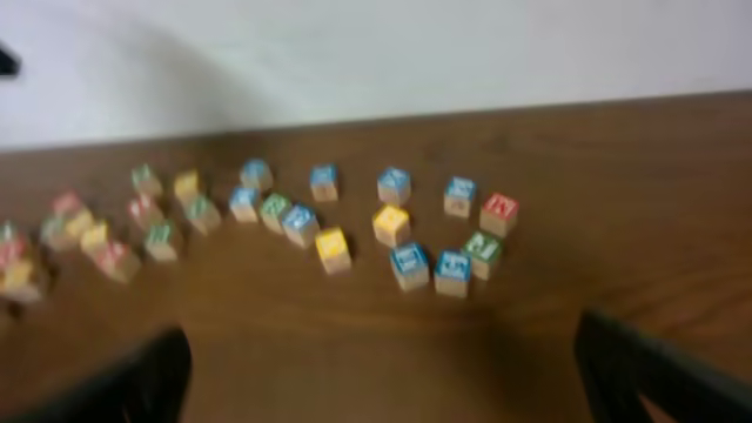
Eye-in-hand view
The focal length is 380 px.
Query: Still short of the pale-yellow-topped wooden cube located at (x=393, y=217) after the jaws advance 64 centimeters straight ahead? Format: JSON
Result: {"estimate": false}
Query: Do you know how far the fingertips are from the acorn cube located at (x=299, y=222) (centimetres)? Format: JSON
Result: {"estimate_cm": 34.9}
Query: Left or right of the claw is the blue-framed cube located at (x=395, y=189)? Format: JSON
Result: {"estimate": "right"}
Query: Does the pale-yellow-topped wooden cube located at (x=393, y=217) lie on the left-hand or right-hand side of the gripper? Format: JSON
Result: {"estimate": "right"}
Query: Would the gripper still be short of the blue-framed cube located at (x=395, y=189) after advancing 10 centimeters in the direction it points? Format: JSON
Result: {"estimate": true}
